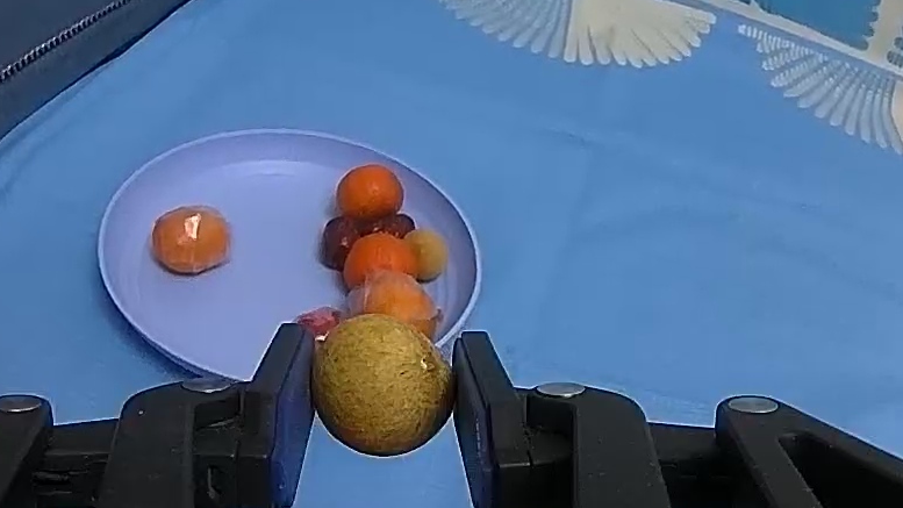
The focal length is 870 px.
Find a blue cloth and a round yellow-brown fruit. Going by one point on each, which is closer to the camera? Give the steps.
Blue cloth: at (686, 245), depth ~ 50.8 cm
Round yellow-brown fruit: at (382, 381), depth ~ 11.9 cm
Compare the depths: 11.9 < 50.8
Closer: round yellow-brown fruit
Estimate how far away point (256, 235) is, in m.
0.470
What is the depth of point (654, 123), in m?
0.620
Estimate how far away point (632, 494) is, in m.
0.074
